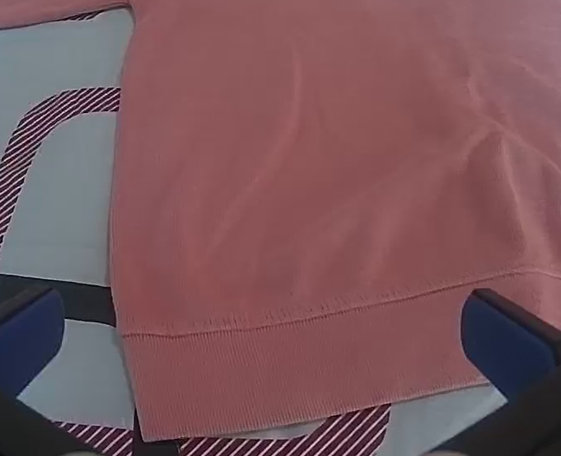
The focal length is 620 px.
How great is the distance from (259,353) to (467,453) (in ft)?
0.852

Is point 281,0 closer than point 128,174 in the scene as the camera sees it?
No

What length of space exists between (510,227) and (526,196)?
1.09 inches

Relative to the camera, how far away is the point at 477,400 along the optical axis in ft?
1.007

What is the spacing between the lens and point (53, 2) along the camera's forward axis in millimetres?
468

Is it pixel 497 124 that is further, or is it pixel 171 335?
pixel 497 124

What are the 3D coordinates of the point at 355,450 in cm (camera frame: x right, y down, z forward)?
(3.8, 11.3, 29.6)

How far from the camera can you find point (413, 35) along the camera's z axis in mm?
444

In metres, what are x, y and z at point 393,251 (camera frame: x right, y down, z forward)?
(0.064, 0.014, 0.348)

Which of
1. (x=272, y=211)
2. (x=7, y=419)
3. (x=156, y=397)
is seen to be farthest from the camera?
(x=272, y=211)

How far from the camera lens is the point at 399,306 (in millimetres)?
332

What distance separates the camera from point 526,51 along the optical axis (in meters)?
0.437

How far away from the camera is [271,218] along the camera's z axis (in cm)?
36.2

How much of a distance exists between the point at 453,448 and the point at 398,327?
0.865 feet

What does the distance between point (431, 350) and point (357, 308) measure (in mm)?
46

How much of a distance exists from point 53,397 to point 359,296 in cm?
17.6

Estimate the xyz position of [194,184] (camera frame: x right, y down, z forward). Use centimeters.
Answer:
(-5.2, -2.6, 37.4)

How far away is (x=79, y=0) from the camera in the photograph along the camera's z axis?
468mm

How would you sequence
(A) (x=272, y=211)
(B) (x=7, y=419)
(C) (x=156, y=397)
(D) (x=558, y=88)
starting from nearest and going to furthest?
(B) (x=7, y=419), (C) (x=156, y=397), (A) (x=272, y=211), (D) (x=558, y=88)

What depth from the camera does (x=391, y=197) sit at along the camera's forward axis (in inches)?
14.46

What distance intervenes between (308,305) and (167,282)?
79mm

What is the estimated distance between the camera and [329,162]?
0.382m
